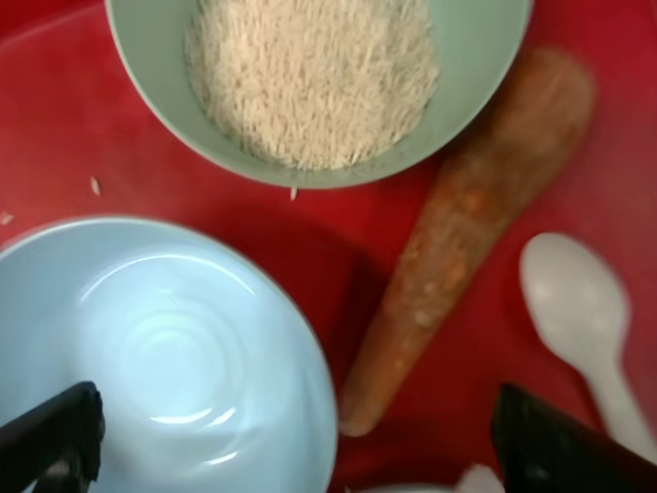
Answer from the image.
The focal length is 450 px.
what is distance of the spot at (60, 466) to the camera 7.7 cm
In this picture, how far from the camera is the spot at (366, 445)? 17.7 cm
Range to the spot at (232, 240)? 17.1 cm
